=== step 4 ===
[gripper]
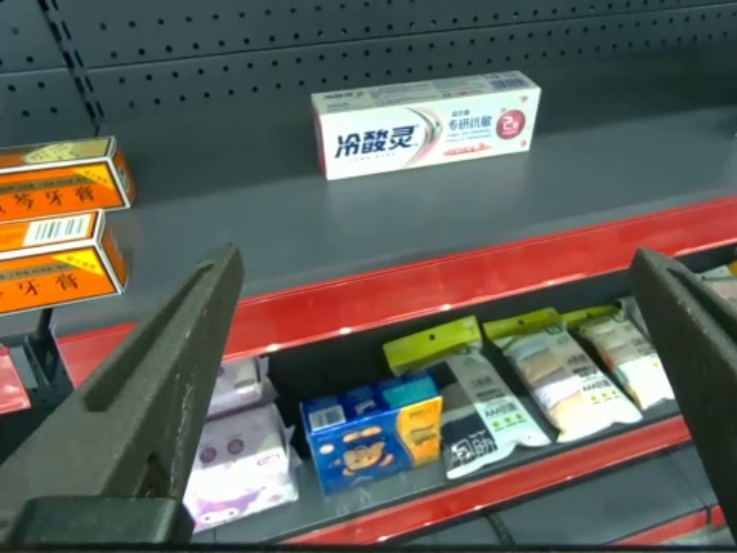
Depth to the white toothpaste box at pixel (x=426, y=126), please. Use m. about 0.416 m
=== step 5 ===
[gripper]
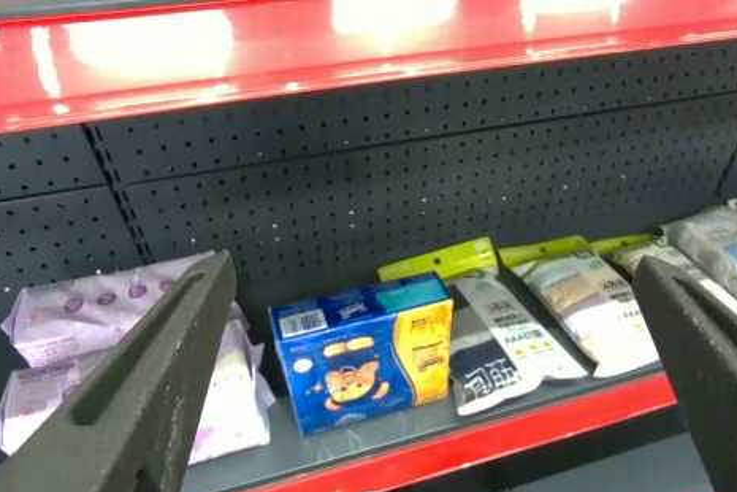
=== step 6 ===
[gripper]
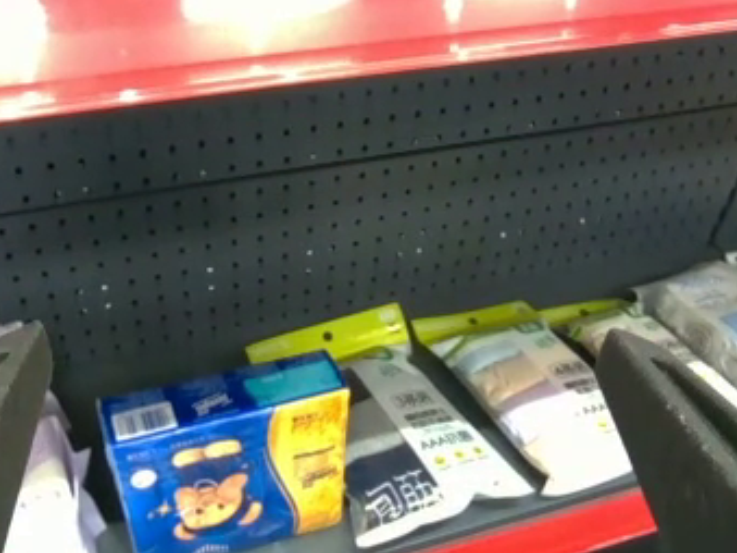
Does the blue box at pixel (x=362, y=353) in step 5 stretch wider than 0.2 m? no
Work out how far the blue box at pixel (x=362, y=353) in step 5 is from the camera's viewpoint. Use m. about 0.468 m
